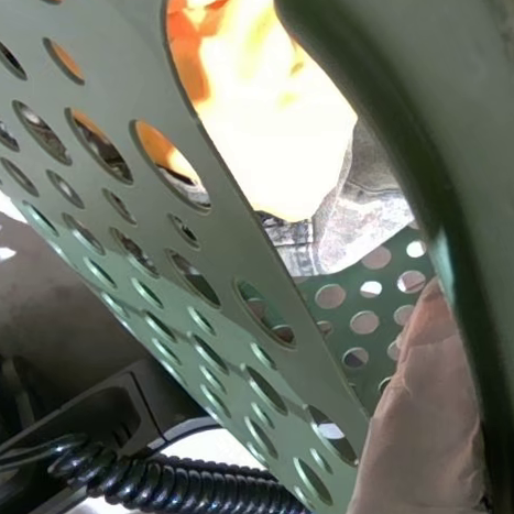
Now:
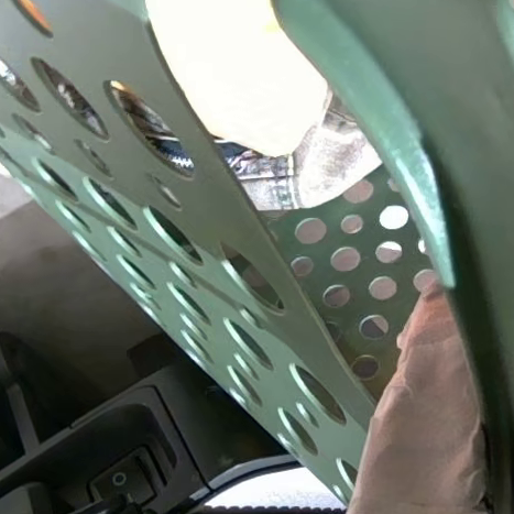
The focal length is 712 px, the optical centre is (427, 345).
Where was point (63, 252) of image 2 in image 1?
[75, 290]
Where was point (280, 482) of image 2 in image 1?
[225, 444]
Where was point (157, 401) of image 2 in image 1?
[132, 382]
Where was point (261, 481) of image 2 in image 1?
[207, 441]
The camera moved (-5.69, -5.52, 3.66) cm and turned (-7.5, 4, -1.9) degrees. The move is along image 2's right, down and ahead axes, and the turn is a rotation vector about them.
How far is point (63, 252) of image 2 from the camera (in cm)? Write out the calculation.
Same point in image 1: (75, 290)
Lens distortion: small
With the camera's turn undone = (75, 290) rotated by (7.5, -4, 1.9) degrees = (6, 177)
Parallax in y = 177 - 252 = -75 px
Pixels from centre = 177 - 345 = -168 px
Depth = (focal length * move down - pixels from centre * move ahead) / parallax = (712 * (-5.52) - (-168) * 3.66) / (-75) = (-3930.24 - (-614.88)) / (-75) = -3315.36 / (-75) = 44.2 cm
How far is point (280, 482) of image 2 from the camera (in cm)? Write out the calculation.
Same point in image 1: (225, 444)
Lens distortion: small
With the camera's turn undone = (225, 444) rotated by (7.5, -4, 1.9) degrees = (170, 344)
Parallax in y = 344 - 482 = -138 px
Pixels from centre = 344 - 345 = -1 px
Depth = (focal length * move down - pixels from centre * move ahead) / parallax = (712 * (-5.52) - (-1) * 3.66) / (-138) = (-3930.24 - (-3.66)) / (-138) = -3926.58 / (-138) = 28.5 cm
